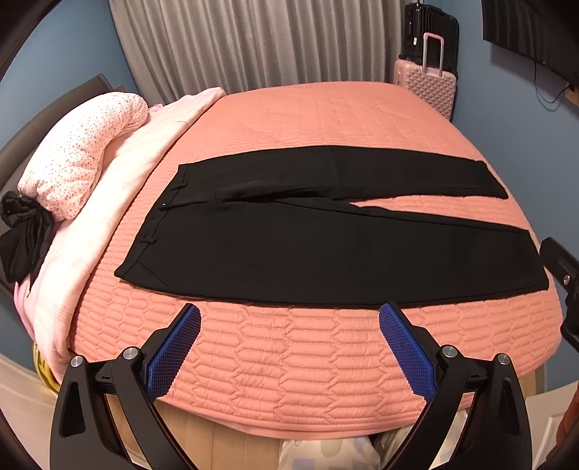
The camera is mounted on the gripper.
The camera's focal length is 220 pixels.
* **the spot at pixel (284, 434) range from camera:** 20cm
* **farther object (the spot at pixel (317, 375) | the black pants at (325, 249)):** The black pants at (325, 249)
* **nearest to cam (the spot at pixel (205, 358)|the spot at pixel (363, 256)):** The spot at pixel (205, 358)
* **the spot at pixel (475, 308)-the spot at pixel (407, 67) closer to camera:** The spot at pixel (475, 308)
